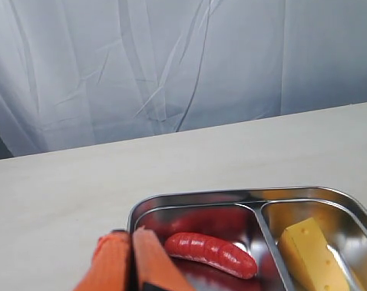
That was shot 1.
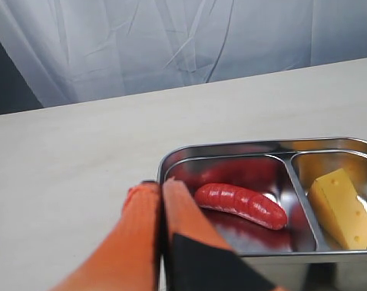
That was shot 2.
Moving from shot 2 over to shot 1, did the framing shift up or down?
Up
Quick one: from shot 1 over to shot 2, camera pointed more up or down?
Down
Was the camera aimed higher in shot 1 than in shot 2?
Yes
